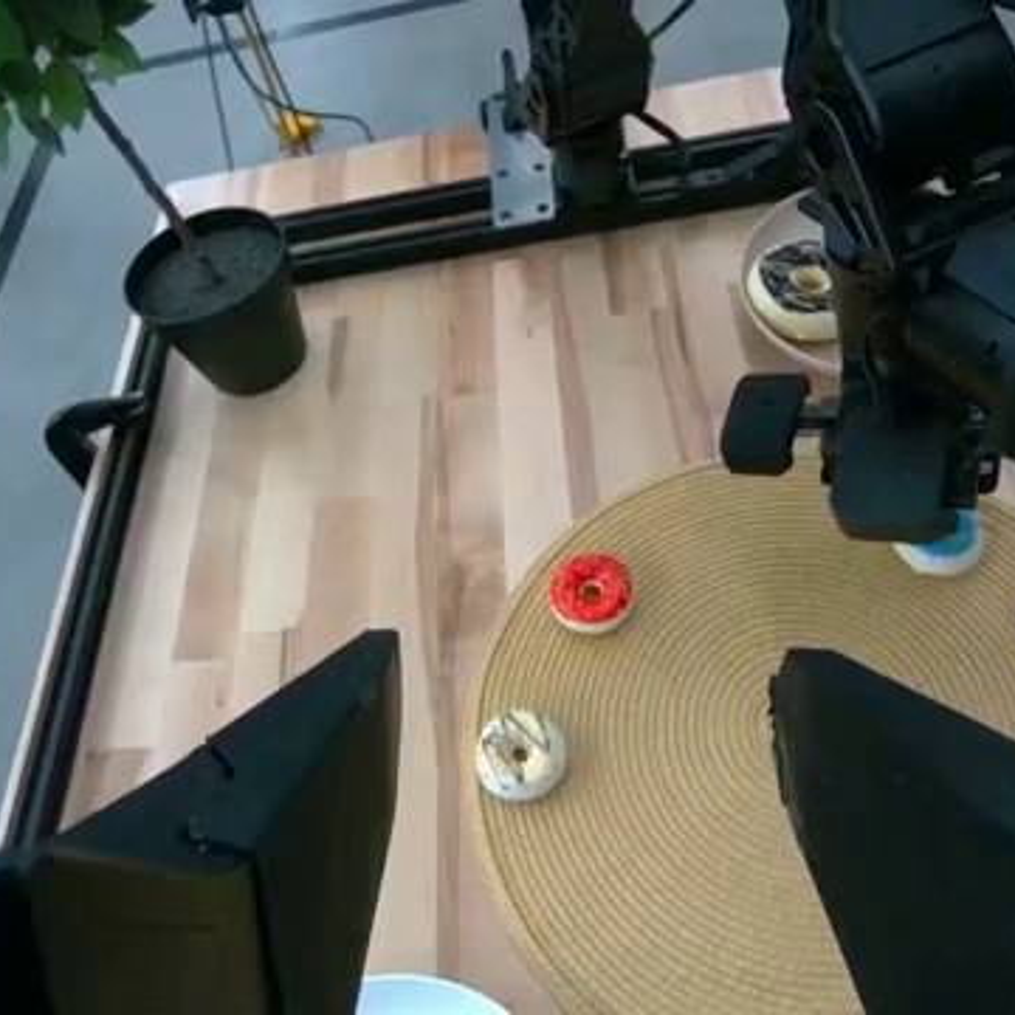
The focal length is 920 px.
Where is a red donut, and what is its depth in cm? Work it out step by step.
Location: (590, 587)
Opposite edges: (551, 594), (630, 594)
Size in pixels = 630 - 551 = 79 px
Real size ≈ 4.6 cm
Depth = focal length × real size / size in pixels = 920 × 4.6 / 79 = 53.6 cm
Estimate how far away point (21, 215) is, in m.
2.53
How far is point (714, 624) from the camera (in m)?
0.53
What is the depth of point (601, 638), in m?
0.53
